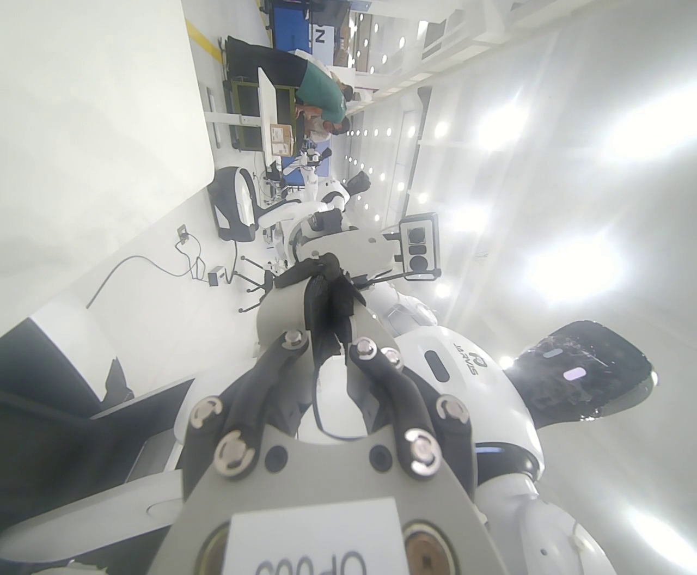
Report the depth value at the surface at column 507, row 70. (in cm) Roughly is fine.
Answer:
407 centimeters
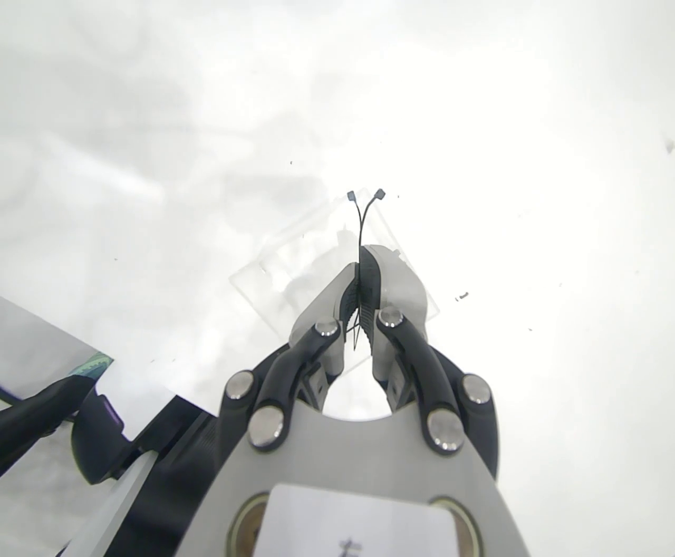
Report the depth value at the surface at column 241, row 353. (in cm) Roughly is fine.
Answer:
18 centimeters
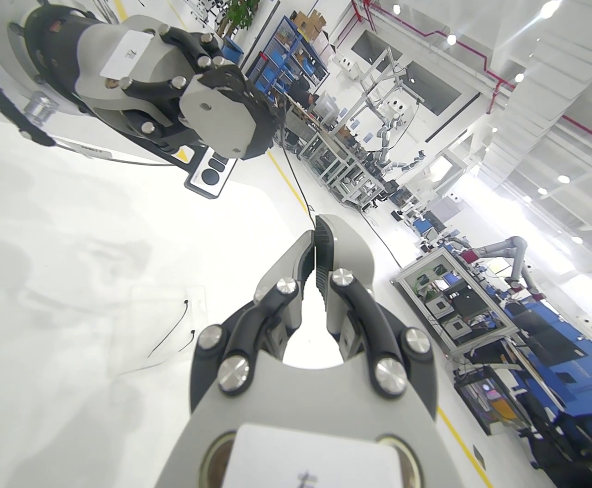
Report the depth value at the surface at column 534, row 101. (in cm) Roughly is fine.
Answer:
377 centimeters
